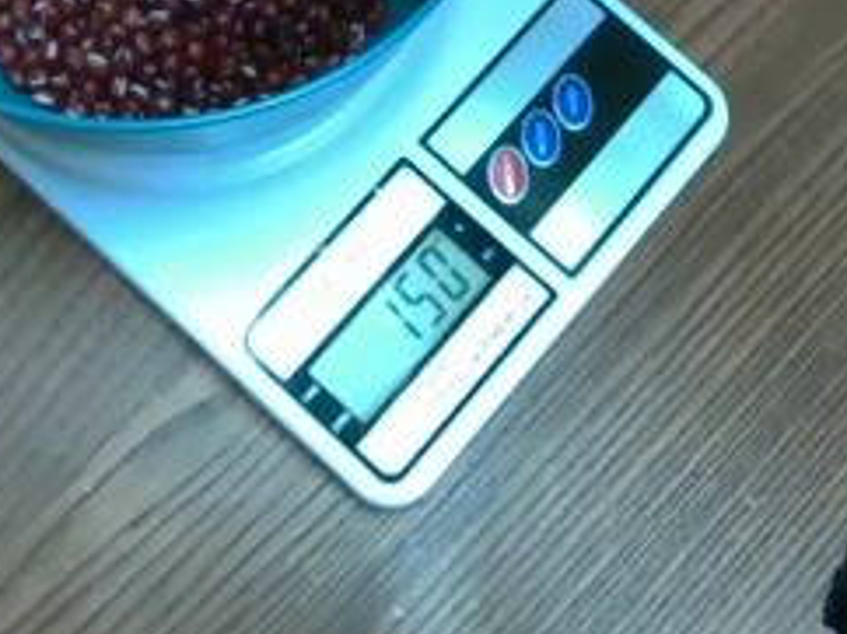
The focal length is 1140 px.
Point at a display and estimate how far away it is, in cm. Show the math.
Location: (432, 288)
Endpoints: (334, 398), (465, 251)
Apparent span = √((465 − 334)² + (398 − 251)²) = 197 px
Physical span ≈ 5.2 cm
Distance from the camera = focal length × physical span / apparent span = 1140 × 5.2 / 197 = 30.1 cm
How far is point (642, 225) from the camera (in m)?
0.312
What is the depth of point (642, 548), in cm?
29.9
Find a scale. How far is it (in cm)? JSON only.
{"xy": [376, 246], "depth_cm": 30.4}
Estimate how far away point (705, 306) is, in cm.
31.9
